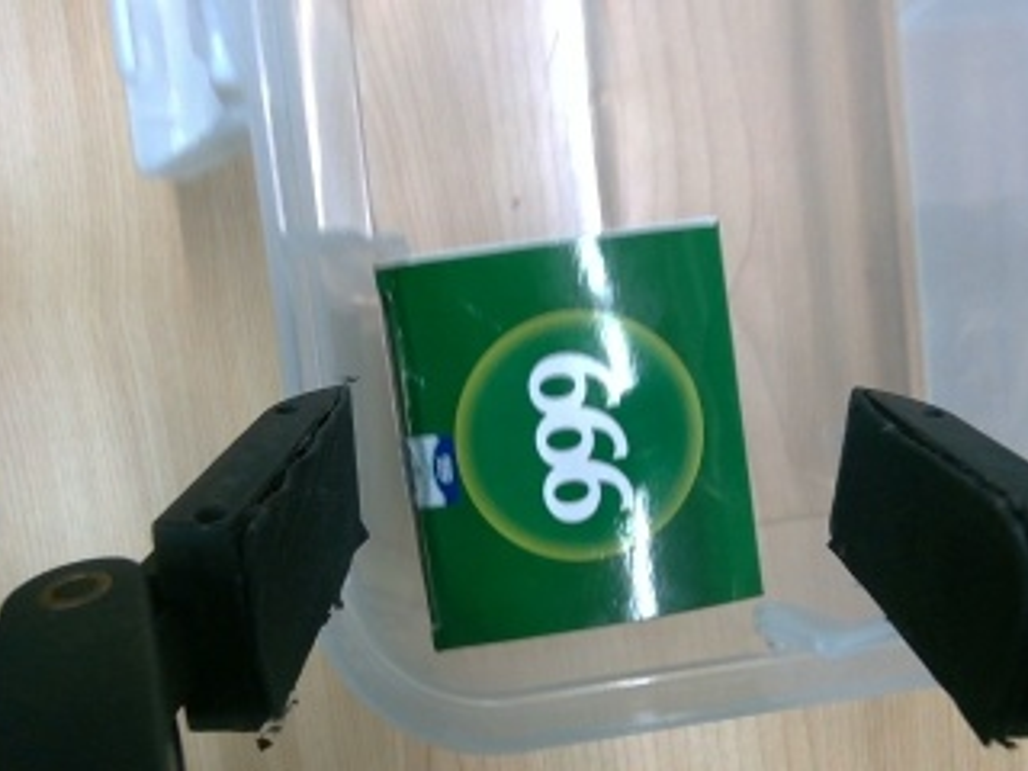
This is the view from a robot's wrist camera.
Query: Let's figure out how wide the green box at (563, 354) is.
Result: Approx. 7.1 cm.
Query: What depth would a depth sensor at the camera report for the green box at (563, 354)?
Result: Approx. 14.7 cm.
